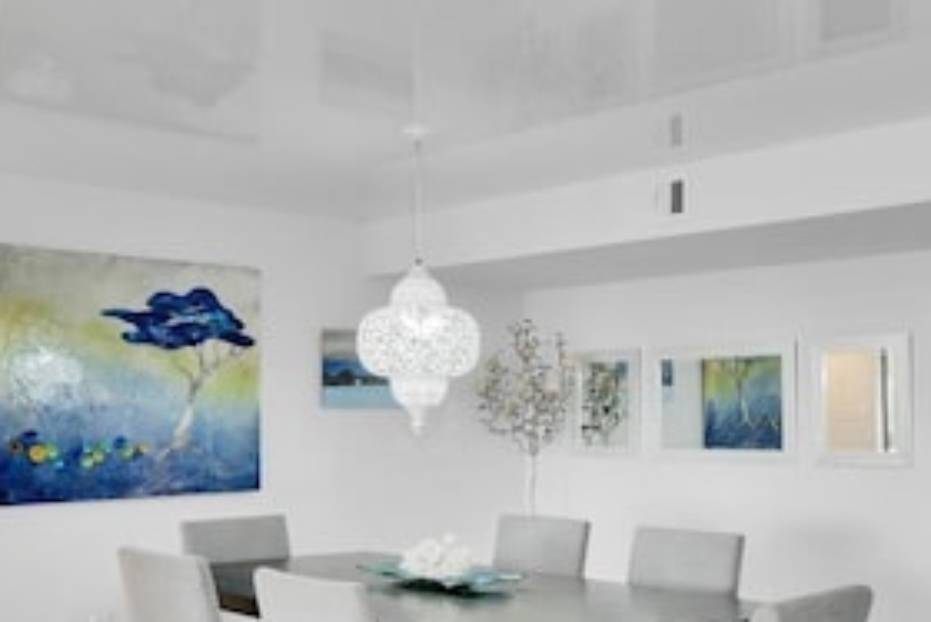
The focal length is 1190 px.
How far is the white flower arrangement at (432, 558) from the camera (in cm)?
416.4
